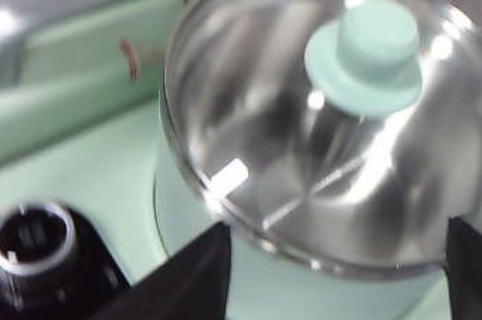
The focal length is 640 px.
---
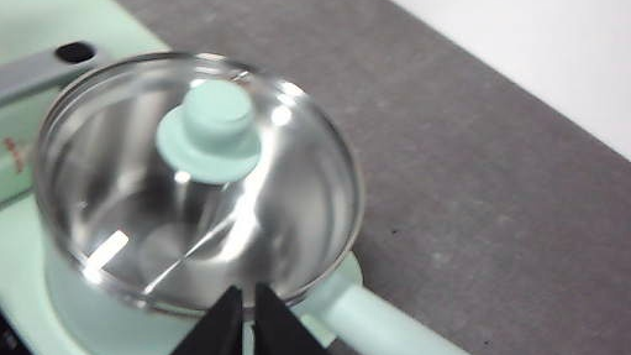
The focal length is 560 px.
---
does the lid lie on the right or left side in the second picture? Left
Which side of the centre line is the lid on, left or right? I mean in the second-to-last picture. Right
